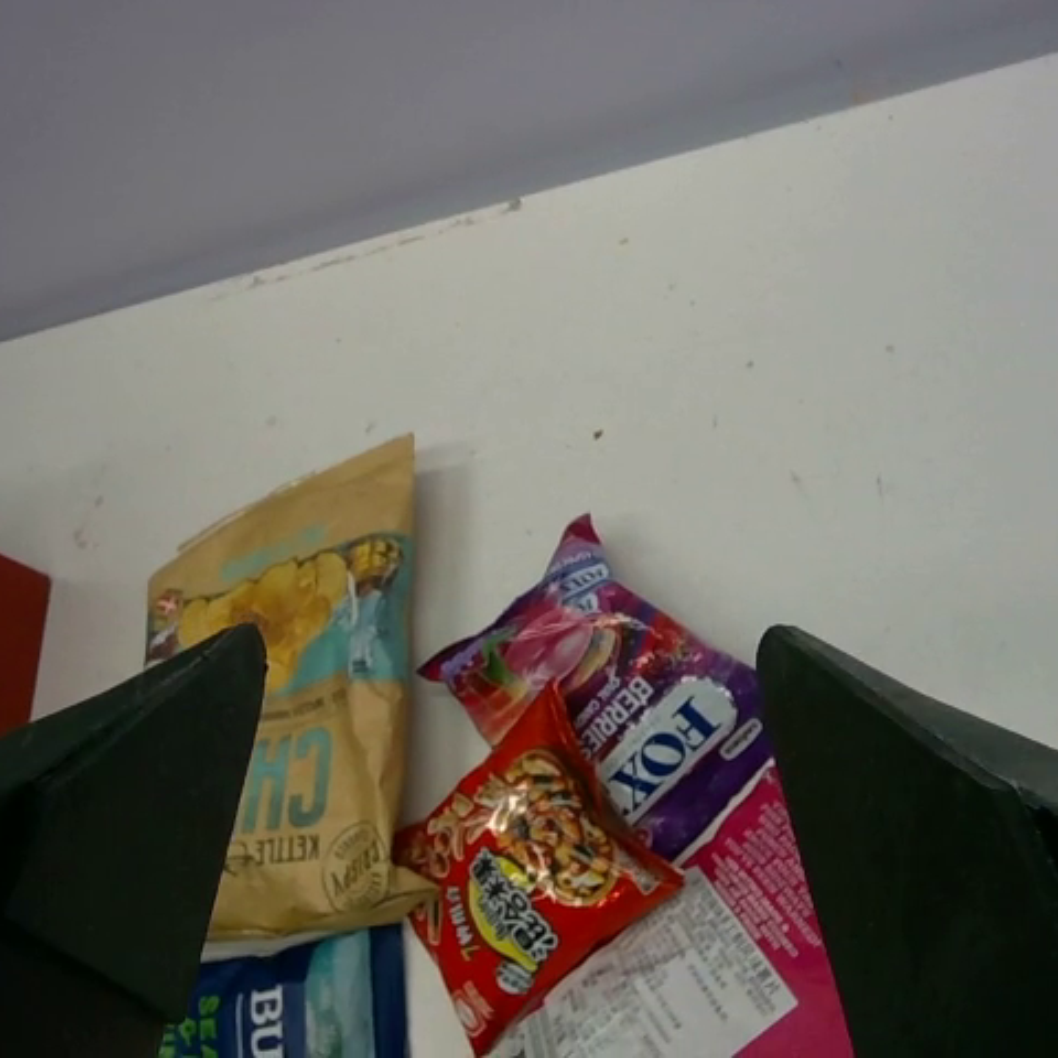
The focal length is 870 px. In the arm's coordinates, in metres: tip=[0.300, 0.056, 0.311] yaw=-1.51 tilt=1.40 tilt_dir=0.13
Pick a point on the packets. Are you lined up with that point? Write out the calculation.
Packets: pixel (644, 706)
Spot straight below the gripper: (759, 867)
Gap right in the image ≈ -0.043 m
Gap up in the image ≈ 0.074 m
Image right, in the arm's axes = (cos(yaw), sin(yaw)) = (cos(-1.51), sin(-1.51)) = (0.061, -0.998)
Image up, in the arm's axes = (-sin(yaw), cos(yaw)) = (0.998, 0.061)
Move = gap right * image right + gap up * image up = -0.043 * (0.061, -0.998) + 0.074 * (0.998, 0.061) = (0.071, 0.047) m
New position = tip + move = (0.300, 0.056) + (0.071, 0.047) = (0.371, 0.103) m
Distance to move = sqrt(0.071^2 + 0.047^2) = 0.085 m
Lined up (within 0.02 m)? 0.085 >= 0.02, so no
